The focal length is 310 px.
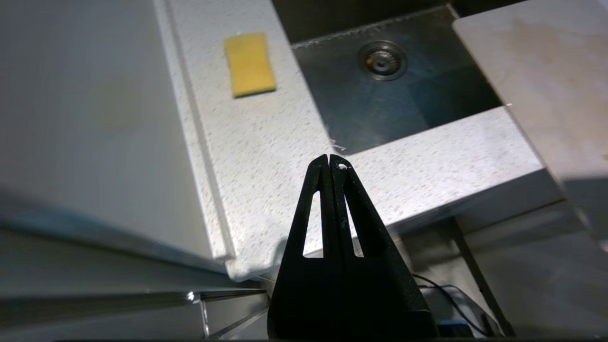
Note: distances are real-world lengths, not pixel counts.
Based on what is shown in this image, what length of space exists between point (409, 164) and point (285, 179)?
0.160 metres

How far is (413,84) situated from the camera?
724 mm

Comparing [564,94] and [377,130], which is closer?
[564,94]

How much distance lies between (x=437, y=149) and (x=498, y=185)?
0.288 feet

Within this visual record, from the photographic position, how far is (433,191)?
1.274ft

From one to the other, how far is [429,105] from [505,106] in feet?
0.902

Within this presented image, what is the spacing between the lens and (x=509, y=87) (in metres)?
0.445

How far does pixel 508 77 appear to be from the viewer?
17.77 inches

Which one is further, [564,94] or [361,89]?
[361,89]

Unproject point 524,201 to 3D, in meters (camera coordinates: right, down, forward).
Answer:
(0.563, 0.060, 0.800)

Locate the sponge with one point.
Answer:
(250, 64)

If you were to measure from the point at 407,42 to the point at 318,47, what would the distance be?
0.221 meters

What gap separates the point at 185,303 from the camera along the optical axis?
33.5 centimetres

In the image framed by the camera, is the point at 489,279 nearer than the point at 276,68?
No

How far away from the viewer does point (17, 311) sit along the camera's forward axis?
139mm

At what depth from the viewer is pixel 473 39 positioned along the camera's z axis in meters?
0.477

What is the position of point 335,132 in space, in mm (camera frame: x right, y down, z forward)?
(63, -100, 683)

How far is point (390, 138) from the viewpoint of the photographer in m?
0.669
